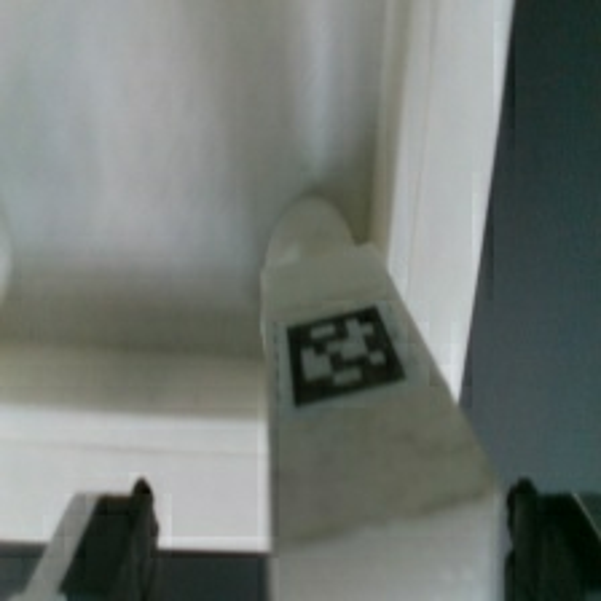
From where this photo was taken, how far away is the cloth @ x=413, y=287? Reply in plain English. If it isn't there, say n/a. n/a
Please verify whether the lens is less than 4 centimetres from the leg @ x=355, y=376. If it isn't there, say n/a. no
